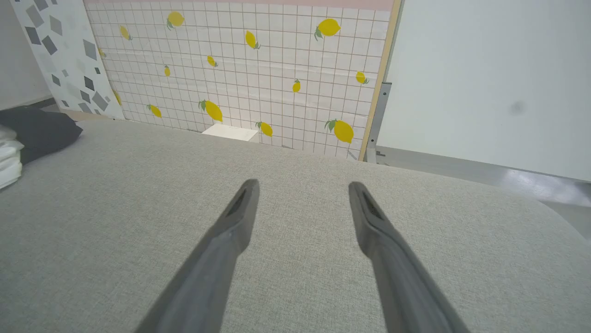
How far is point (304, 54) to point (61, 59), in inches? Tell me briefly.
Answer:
My estimate is 50.6 inches.
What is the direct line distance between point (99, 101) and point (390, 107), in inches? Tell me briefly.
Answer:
I get 58.7 inches.
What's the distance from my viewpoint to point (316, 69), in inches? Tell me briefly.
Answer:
About 32.0 inches.
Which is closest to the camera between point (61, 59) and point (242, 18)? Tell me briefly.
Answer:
Point (242, 18), it seems.
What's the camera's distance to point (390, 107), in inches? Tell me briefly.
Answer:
Estimated at 39.1 inches.
